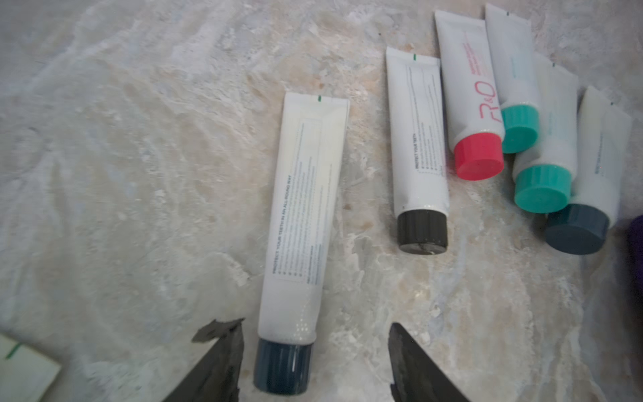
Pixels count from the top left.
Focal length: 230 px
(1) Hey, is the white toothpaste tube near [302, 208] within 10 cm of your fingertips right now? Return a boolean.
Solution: True
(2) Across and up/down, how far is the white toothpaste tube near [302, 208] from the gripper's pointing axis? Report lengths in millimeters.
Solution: 9 mm left / 26 mm up
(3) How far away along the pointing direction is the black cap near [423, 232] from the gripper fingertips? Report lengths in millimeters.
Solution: 40 mm
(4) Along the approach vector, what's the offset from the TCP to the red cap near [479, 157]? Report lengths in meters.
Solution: 0.074 m
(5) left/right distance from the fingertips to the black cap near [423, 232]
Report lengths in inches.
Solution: 2.2 in right
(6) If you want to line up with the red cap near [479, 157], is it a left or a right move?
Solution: Right
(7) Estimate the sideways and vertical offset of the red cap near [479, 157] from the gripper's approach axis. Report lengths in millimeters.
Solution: 100 mm right / 48 mm up
